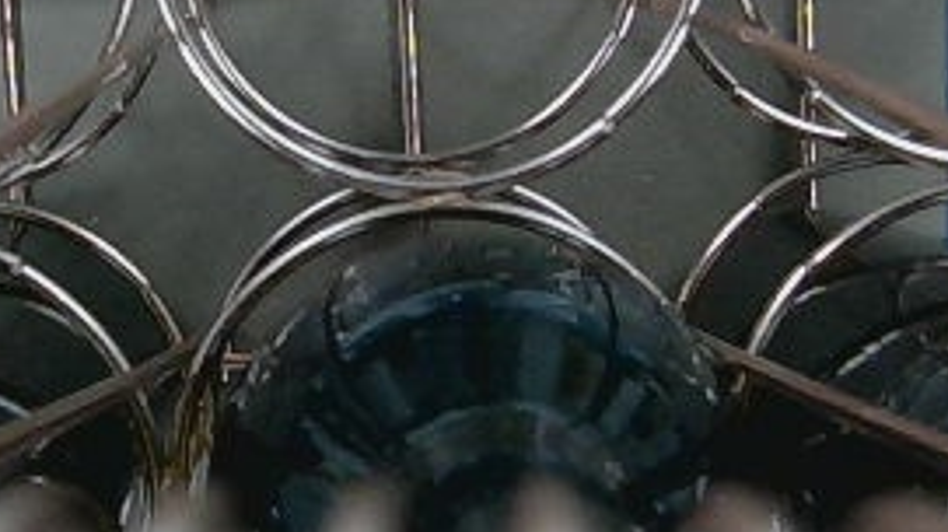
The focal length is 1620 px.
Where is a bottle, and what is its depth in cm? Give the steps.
Location: (467, 358)
Edges: (217, 422), (700, 471)
Apparent size = √((700 − 217)² + (471 − 422)²) = 485 px
Real size ≈ 6.3 cm
Depth = focal length × real size / apparent size = 1620 × 6.3 / 485 = 21.0 cm
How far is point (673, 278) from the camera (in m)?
0.362
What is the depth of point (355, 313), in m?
0.200
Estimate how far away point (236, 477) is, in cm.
20.7
